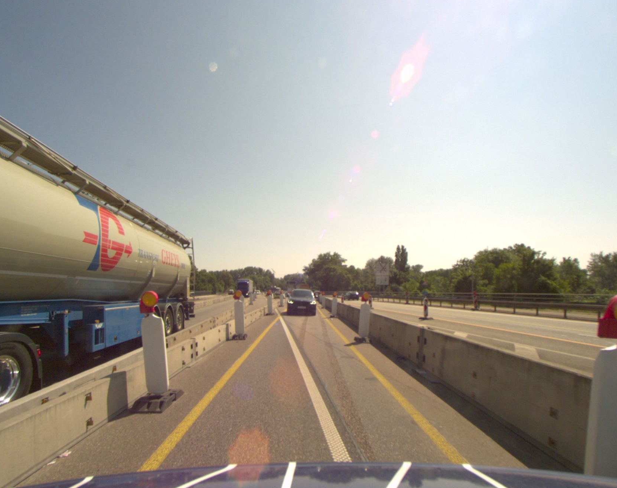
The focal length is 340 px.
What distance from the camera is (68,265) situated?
549 cm

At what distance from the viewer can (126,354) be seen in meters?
8.77

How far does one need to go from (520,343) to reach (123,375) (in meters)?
11.9

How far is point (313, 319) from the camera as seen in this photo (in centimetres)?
1880

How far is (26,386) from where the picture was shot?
13.6 ft

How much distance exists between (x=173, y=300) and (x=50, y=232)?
9145 millimetres

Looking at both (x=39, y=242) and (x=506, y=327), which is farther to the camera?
(x=506, y=327)

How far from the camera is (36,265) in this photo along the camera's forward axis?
472 cm

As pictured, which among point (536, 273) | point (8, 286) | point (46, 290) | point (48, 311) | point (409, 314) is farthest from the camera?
point (536, 273)

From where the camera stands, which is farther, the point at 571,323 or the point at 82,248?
the point at 571,323

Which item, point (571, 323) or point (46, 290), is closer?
point (46, 290)

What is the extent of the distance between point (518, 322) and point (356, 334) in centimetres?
1013

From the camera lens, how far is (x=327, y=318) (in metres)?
19.5

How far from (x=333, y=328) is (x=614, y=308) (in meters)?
14.0

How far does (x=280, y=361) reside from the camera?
764cm

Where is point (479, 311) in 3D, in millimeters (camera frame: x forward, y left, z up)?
(25494, -12720, -5139)

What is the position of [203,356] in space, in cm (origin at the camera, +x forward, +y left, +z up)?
(757, 248, -266)

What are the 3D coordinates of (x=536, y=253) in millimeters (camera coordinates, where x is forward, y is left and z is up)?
(30504, -19629, -1048)

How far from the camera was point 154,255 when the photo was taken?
9.37 metres

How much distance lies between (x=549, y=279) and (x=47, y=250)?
32176 millimetres

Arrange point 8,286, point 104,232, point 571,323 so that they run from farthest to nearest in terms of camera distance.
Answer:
point 571,323
point 104,232
point 8,286

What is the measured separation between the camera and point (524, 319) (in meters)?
19.3

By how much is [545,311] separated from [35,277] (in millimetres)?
27819
